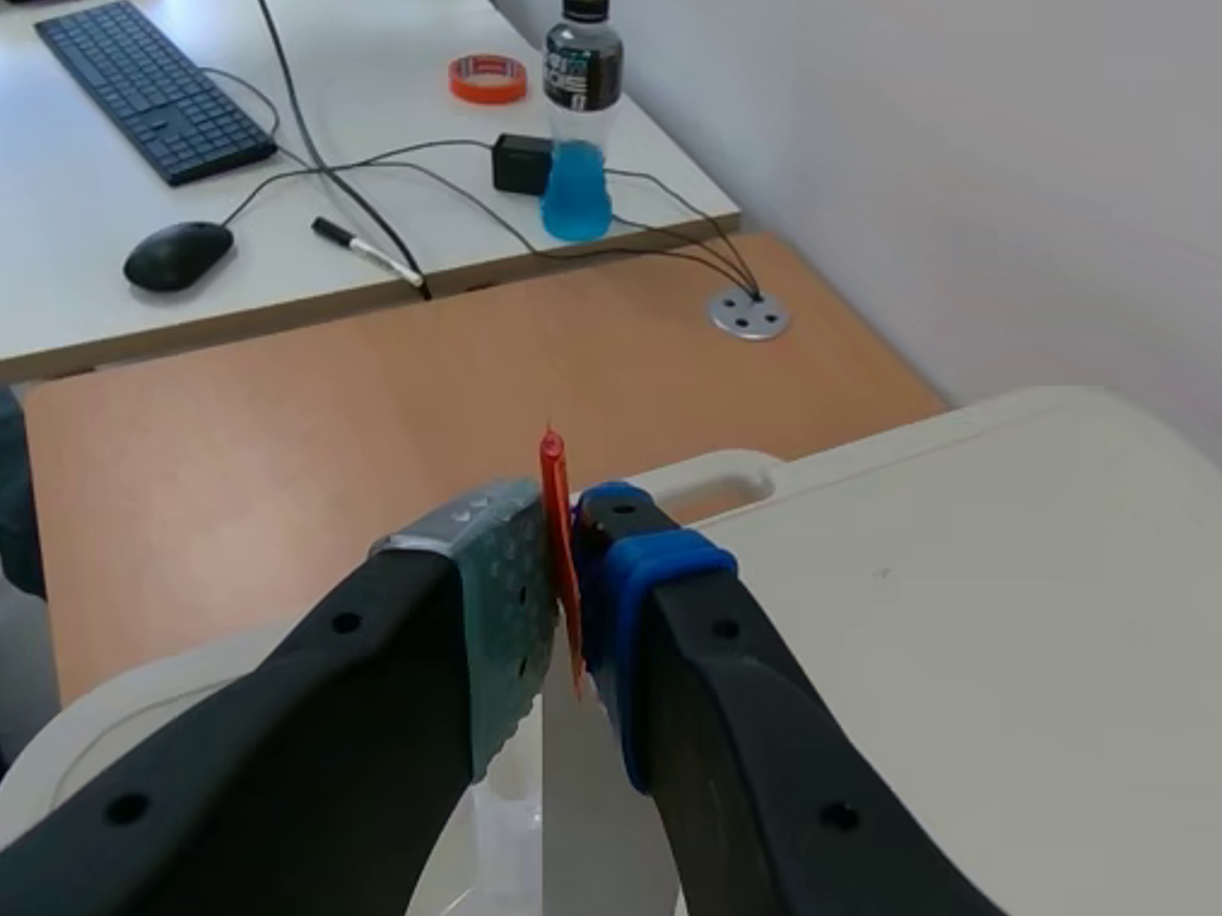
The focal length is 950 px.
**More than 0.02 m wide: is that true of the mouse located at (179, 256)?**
yes

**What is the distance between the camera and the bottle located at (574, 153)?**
~88.3 cm

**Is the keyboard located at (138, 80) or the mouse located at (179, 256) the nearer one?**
the mouse

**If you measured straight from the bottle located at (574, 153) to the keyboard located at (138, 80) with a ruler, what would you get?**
~52.9 cm

